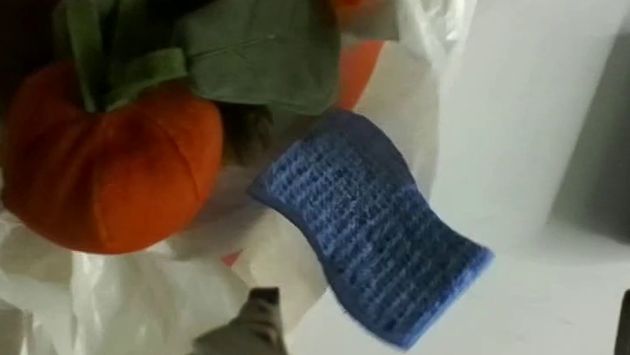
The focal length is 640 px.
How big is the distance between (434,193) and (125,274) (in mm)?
174

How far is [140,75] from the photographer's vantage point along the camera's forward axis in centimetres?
22.0

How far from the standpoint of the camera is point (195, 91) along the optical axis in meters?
0.232

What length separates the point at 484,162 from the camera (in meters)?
0.351

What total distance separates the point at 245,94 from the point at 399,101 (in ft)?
0.268

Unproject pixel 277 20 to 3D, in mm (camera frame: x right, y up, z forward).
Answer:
(-14, 58, 243)

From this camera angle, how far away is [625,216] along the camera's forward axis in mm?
366

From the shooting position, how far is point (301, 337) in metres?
0.384

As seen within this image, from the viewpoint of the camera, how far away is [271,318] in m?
0.135

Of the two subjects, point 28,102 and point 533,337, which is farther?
point 533,337

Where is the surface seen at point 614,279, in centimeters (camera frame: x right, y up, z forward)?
(18.4, -6.3, 38.2)

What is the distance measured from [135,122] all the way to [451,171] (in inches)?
7.39

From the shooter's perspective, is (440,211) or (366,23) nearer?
(366,23)

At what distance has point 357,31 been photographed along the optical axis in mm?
268

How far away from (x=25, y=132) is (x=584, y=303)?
1.072 ft

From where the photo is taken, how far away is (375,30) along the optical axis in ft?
0.866

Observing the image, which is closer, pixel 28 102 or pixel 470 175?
pixel 28 102

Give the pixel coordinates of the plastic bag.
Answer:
(139, 314)
